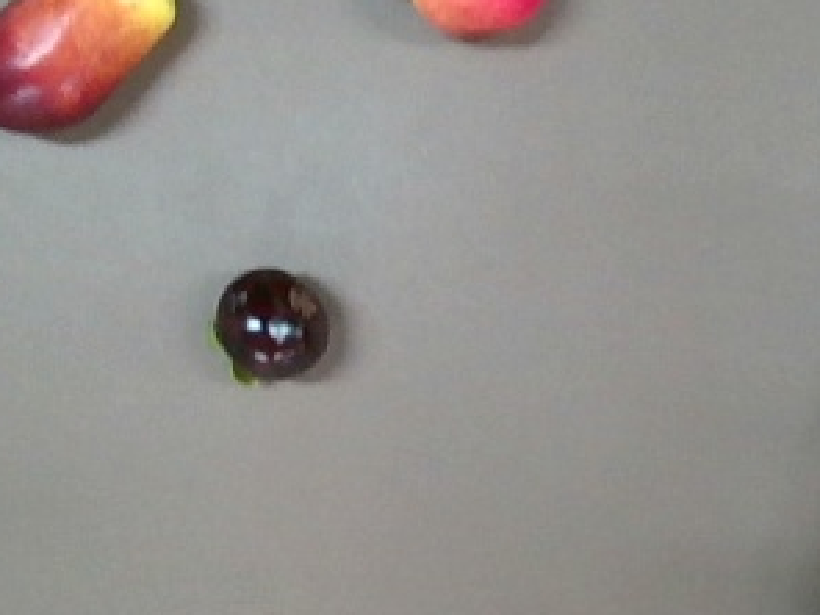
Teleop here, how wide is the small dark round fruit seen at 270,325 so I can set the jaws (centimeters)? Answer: 5.6 centimeters
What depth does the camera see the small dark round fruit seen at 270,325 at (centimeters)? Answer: 55.7 centimeters
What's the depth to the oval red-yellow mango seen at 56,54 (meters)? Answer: 0.543 meters
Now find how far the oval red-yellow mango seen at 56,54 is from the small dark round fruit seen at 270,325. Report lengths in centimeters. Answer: 17.4 centimeters
